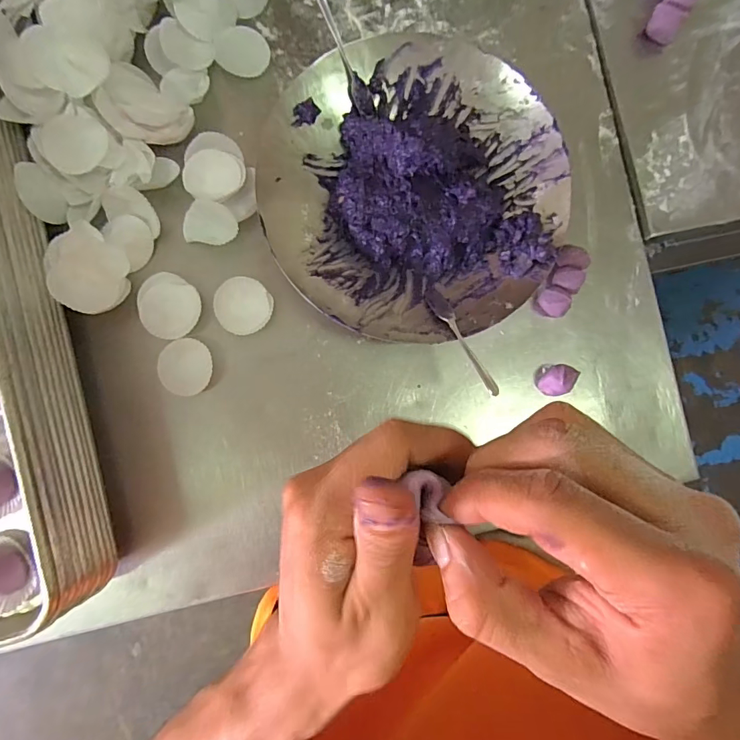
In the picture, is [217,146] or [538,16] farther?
[538,16]

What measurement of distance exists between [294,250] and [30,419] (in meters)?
0.272

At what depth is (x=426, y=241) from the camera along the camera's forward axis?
456 millimetres

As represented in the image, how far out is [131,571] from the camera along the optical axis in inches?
18.12

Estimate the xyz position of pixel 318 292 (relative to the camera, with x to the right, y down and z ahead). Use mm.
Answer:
(-52, -77, 436)

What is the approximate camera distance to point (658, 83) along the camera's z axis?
51.3 cm

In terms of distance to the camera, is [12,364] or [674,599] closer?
[674,599]

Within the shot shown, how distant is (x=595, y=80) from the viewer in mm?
526

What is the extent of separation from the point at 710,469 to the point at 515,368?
4.862ft

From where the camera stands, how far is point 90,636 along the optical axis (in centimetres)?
126.5

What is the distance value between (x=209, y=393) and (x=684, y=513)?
428 mm

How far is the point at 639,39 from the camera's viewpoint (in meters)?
0.525

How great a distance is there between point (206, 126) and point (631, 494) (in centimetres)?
54.4

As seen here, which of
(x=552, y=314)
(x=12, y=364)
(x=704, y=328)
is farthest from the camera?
(x=704, y=328)

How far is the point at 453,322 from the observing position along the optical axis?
43.7cm

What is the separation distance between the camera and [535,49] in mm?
521

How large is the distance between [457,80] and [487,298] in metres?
0.237

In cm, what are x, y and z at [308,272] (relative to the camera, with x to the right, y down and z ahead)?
(-6.2, -9.8, 44.0)

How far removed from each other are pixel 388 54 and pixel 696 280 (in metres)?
1.402

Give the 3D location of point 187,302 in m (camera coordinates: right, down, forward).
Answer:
(-0.192, -0.071, 0.462)

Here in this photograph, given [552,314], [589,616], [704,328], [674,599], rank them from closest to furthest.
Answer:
[674,599]
[589,616]
[552,314]
[704,328]

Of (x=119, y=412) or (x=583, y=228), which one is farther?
(x=583, y=228)

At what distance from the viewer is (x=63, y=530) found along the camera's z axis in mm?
367
